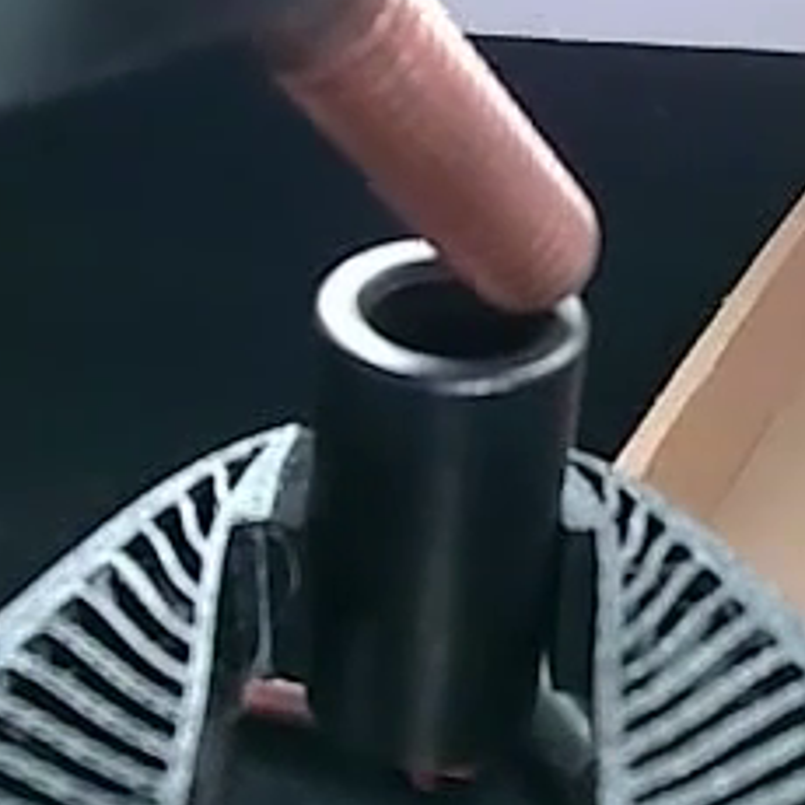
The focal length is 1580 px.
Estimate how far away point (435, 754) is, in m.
0.13
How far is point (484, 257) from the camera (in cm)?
11.2
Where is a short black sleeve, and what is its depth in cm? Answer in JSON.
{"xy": [449, 533], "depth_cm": 11.7}
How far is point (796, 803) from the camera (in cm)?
9.5
